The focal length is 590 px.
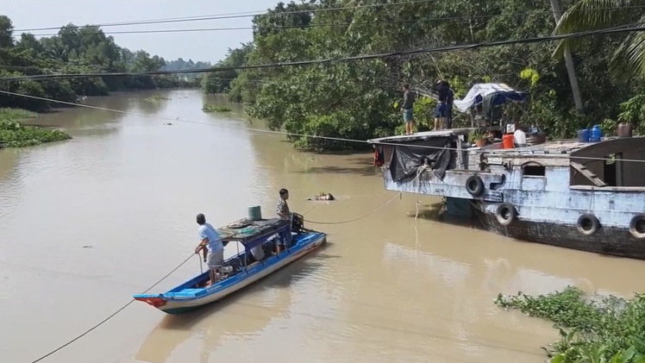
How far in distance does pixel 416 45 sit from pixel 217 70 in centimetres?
1564

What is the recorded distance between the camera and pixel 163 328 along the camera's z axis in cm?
909

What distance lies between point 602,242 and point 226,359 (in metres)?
7.39

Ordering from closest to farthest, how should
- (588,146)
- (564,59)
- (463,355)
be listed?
1. (463,355)
2. (588,146)
3. (564,59)

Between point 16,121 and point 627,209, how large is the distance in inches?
1650

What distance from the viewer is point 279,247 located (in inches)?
456

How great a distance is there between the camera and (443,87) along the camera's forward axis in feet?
48.4

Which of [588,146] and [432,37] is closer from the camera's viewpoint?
[588,146]

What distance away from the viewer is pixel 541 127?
19.5 m

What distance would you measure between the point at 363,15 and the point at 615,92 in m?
9.19

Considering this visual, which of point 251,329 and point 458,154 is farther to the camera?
point 458,154

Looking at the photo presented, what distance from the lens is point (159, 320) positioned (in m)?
9.39

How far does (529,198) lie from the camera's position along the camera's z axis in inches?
480

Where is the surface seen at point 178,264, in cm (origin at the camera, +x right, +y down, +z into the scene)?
(-291, 168, 1205)

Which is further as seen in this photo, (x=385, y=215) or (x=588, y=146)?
(x=385, y=215)

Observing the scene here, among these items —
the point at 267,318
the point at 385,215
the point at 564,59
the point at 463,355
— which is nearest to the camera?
the point at 463,355

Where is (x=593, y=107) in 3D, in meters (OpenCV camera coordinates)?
(8.64, -2.36, 18.92)

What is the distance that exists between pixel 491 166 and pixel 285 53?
47.3ft

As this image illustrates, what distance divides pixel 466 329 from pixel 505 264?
3.31 m

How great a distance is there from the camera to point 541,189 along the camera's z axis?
39.1 ft

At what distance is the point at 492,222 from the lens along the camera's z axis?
517 inches

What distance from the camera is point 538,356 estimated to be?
7.70 meters

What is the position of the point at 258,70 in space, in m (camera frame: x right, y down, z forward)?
(-4.28, -7.41, 39.56)
